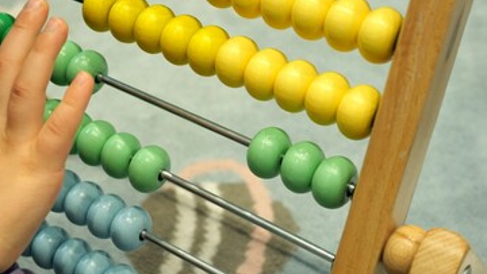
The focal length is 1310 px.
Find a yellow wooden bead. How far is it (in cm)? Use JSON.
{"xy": [345, 22], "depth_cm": 50.1}
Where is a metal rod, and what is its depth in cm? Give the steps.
Pixel: (248, 216)
Edges: (161, 172), (333, 258)
Size in the image = √((333 − 161)² + (258 − 172)²) = 192 px
Physical size ≈ 8.2 cm
Depth = focal length × physical size ÷ size in the image = 1310 × 8.2 ÷ 192 = 55.9 cm
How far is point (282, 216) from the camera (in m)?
0.766
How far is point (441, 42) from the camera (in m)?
0.469
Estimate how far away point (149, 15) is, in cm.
56.0
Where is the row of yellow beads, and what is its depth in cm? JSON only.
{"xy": [232, 61], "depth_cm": 53.6}
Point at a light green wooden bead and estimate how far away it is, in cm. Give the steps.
Pixel: (333, 181)
Edges: (322, 205), (344, 157)
Size in the image = √((344 − 322)² + (205 − 157)²) = 53 px
Physical size ≈ 2.1 cm
Depth = focal length × physical size ÷ size in the image = 1310 × 2.1 ÷ 53 = 51.9 cm
